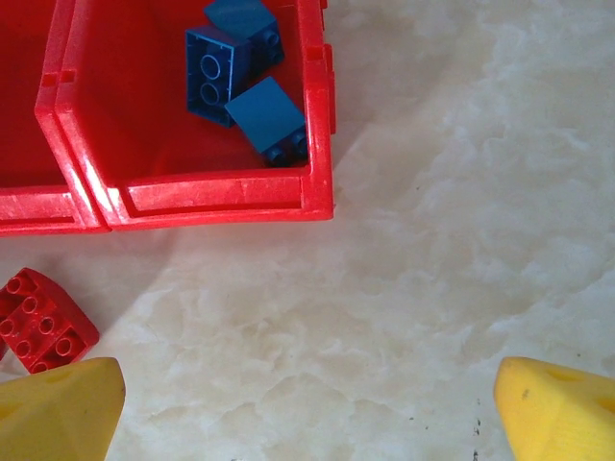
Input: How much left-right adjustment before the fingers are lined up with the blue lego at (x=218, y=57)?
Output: left: 50 millimeters
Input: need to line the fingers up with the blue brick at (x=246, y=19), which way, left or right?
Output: left
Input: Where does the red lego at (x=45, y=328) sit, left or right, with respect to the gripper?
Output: left
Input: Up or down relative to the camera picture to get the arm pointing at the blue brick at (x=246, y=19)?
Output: up
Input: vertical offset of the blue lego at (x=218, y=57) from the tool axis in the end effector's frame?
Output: up: 70 millimeters
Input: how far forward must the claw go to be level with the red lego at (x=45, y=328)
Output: 89 millimeters
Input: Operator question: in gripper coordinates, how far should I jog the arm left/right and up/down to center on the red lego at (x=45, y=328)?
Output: left: 139 millimeters and down: 59 millimeters
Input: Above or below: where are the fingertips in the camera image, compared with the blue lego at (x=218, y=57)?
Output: below
